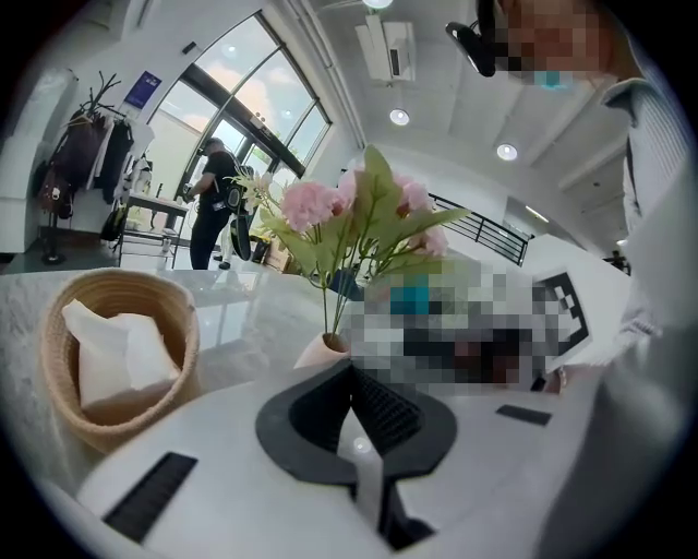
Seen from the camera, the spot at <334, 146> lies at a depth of 14.0 ft.
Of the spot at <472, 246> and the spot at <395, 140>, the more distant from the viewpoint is the spot at <395, 140>.
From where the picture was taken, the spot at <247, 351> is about 0.8 ft away.
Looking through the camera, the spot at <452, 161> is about 13.5 ft away.
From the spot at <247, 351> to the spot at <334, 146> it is 19.0 ft.
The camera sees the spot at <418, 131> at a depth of 14.2 ft.
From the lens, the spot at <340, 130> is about 13.5 ft away.
